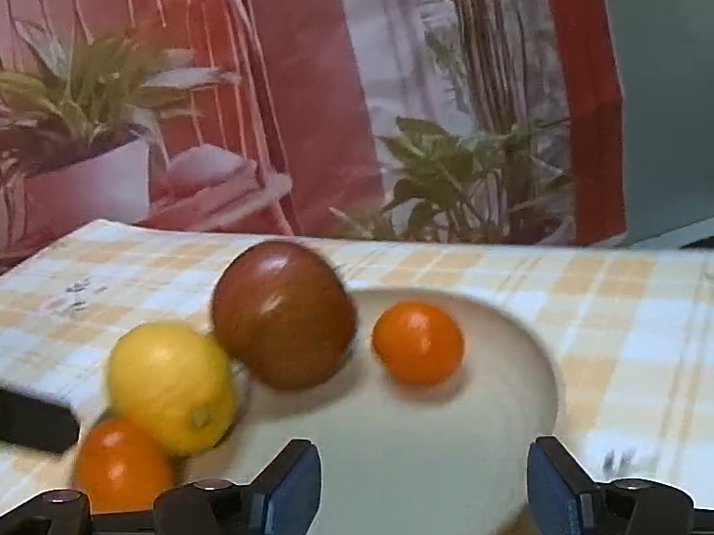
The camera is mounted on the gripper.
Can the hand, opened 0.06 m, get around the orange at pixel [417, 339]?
yes
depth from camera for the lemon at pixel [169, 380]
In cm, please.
25 cm
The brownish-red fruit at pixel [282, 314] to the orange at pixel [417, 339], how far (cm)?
6 cm
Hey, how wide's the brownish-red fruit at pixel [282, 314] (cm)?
7 cm
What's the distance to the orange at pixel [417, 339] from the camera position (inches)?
11 in
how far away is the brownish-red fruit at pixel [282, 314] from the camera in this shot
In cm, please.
28 cm
